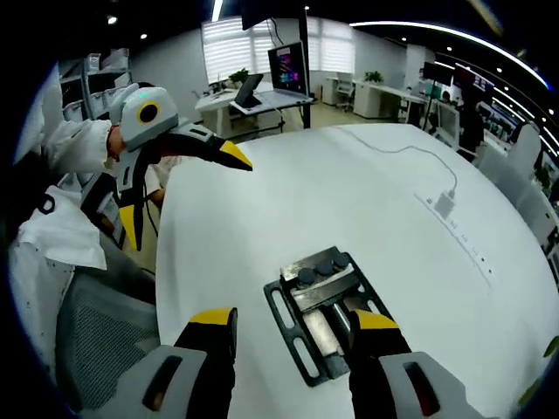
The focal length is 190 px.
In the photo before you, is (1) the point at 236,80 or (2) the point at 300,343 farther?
(1) the point at 236,80

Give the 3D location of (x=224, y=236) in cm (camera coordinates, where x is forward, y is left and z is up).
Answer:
(31.6, 11.1, -2.6)

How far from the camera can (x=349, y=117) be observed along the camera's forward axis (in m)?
3.09

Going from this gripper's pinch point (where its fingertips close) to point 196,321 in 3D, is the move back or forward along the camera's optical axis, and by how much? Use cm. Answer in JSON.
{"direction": "back", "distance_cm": 4.7}

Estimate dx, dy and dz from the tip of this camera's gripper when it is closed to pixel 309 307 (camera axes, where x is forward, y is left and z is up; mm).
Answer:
(63, -20, -32)

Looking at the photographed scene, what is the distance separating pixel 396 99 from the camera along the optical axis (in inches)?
111.07

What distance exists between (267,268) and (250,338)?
0.353 ft

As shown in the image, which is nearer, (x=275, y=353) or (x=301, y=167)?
(x=275, y=353)

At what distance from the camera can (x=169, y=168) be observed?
716 millimetres

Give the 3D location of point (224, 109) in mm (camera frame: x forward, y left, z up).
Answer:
(2158, 898, 1589)

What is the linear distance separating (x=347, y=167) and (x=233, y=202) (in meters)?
0.29

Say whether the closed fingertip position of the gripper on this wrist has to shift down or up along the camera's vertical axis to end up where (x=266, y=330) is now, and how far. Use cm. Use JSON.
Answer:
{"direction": "down", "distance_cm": 7.7}

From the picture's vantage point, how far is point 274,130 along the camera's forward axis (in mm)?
2555

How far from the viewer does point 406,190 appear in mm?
381

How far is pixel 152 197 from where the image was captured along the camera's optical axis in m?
0.63

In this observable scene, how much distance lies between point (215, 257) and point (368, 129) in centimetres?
72.5

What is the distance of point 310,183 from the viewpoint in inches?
15.90

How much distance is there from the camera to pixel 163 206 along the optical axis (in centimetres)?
38.7

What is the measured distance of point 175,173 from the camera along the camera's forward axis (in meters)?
0.49

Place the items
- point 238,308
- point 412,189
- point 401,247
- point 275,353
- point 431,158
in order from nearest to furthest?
1. point 275,353
2. point 238,308
3. point 401,247
4. point 412,189
5. point 431,158

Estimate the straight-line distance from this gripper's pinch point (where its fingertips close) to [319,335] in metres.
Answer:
0.09

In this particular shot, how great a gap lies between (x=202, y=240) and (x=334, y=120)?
334.2 centimetres

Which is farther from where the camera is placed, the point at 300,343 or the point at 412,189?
the point at 412,189

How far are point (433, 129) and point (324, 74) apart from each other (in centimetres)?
289.7

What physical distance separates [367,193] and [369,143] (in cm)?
28.9

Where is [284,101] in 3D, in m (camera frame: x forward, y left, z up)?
(0.601, 0.013, 0.459)

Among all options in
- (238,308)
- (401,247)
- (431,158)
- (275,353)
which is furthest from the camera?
(431,158)
